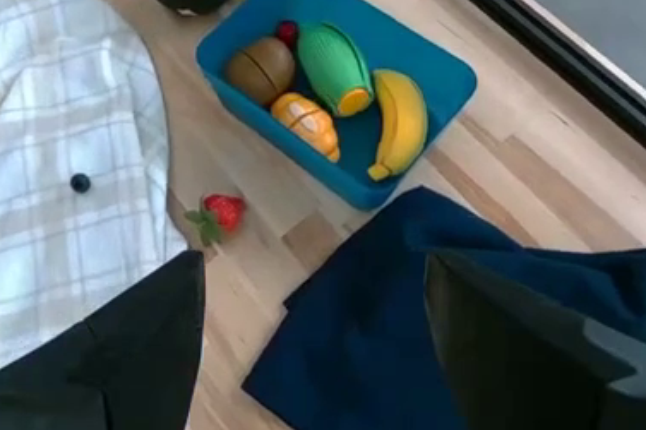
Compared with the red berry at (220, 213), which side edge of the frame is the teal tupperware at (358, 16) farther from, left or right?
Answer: Left.
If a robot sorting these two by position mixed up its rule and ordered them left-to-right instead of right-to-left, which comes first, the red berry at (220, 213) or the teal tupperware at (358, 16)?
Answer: The red berry.
